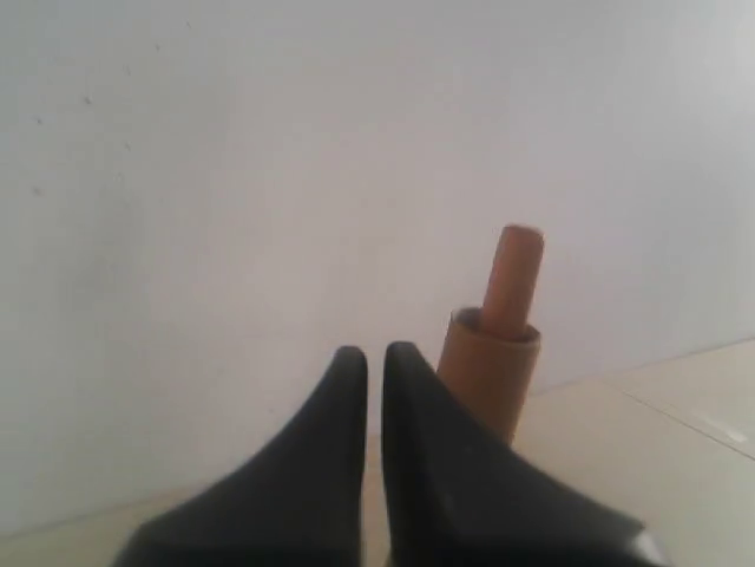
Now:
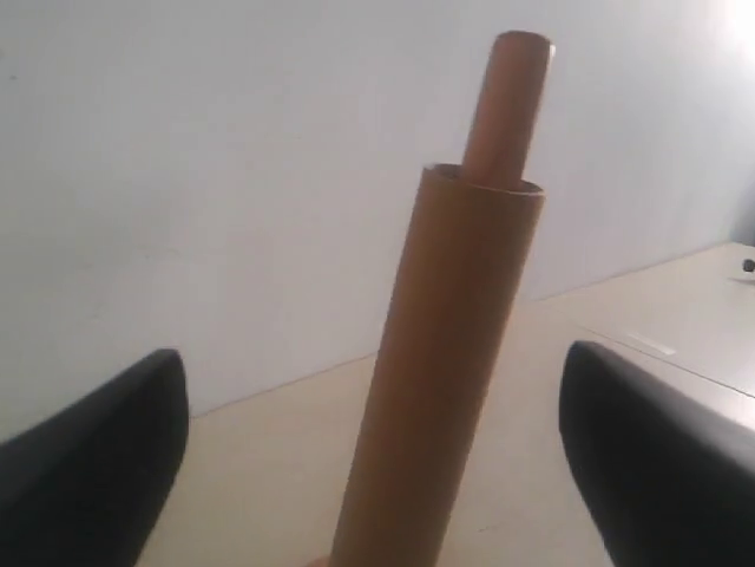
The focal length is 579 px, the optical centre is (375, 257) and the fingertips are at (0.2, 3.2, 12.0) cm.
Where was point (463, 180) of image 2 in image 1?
[478, 327]
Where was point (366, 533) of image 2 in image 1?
out of view
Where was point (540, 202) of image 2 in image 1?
[536, 350]
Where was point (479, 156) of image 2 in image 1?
[492, 306]
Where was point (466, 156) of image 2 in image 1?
[484, 303]
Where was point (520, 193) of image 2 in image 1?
[518, 343]
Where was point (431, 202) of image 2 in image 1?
[455, 346]
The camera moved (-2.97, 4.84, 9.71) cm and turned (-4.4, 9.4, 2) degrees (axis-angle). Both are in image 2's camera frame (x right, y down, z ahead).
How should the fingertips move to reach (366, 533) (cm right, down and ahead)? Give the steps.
In image 1: out of view, so can't triangulate
Depth by eye ≈ 26.4 cm
Right of the camera ≈ -0.4 cm
Down from the camera ≈ 12.4 cm
Offset = (right, down, depth) − fingertips = (-0.4, 12.4, 26.4) − (0.2, 3.2, 12.0) = (-0.6, 9.2, 14.4) cm
Is that point where the fingertips would close? no
